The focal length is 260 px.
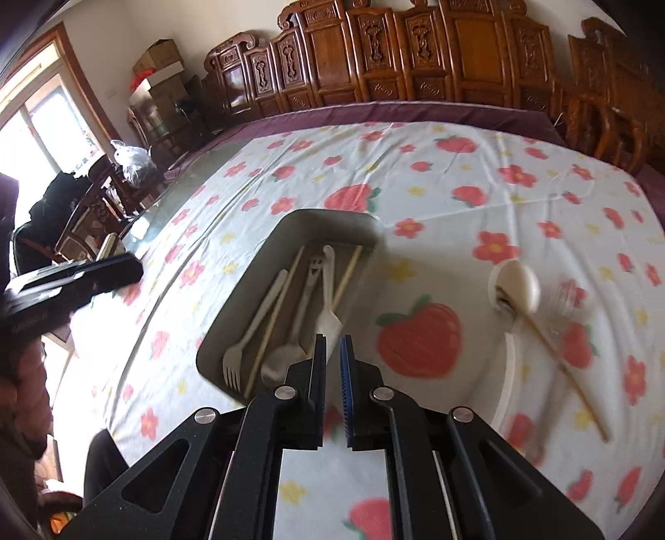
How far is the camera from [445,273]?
246mm

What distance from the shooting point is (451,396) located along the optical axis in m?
0.177

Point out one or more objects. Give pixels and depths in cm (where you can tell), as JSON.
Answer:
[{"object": "grey metal tray", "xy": [233, 315], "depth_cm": 24.2}, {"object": "chopstick", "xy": [560, 361]}, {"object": "white spoon", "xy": [518, 285], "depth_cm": 19.5}, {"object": "white fork", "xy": [249, 332], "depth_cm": 25.6}]

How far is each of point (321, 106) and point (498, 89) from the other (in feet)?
2.902

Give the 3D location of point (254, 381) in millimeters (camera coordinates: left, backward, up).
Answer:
(76, -232, -101)

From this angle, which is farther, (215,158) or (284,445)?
(215,158)

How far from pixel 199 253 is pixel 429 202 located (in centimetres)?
36.9

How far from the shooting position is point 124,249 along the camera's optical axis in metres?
0.545

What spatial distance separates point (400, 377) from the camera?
7.90 inches

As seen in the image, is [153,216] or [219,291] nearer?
[219,291]

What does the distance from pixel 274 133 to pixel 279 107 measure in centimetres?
39.6

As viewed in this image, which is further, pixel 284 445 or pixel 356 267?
pixel 356 267

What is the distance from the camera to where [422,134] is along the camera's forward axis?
0.433m

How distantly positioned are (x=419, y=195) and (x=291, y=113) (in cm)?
117.3

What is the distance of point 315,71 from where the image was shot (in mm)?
981

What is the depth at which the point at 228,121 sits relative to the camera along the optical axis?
143.9 centimetres

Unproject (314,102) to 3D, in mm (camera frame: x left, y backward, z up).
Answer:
(91, -1118, 941)

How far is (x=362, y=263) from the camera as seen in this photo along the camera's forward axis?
0.917 feet
